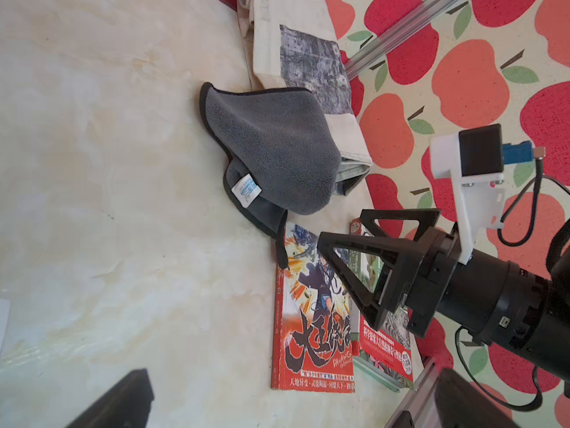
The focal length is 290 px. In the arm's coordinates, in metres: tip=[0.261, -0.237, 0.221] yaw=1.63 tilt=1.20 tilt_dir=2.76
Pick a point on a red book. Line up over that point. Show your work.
Red book: pixel (315, 348)
Spot straight below the gripper: (82, 392)
Error right in the image: about 0.250 m
Error up in the image: about 0.051 m
Image right, in the arm's axes = (cos(yaw), sin(yaw)) = (cos(1.63), sin(1.63)) = (-0.059, 0.998)
Image up, in the arm's axes = (-sin(yaw), cos(yaw)) = (-0.998, -0.059)
Move = error right * image right + error up * image up = 0.250 * (-0.059, 0.998) + 0.051 * (-0.998, -0.059) = (-0.066, 0.246) m
Target = tip + move = (0.261, -0.237) + (-0.066, 0.246) = (0.195, 0.009) m
Length of the move = sqrt((-0.066)^2 + 0.246^2) = 0.255 m
Lined up to begin with (within 0.02 m)? 0.255 >= 0.02, so no
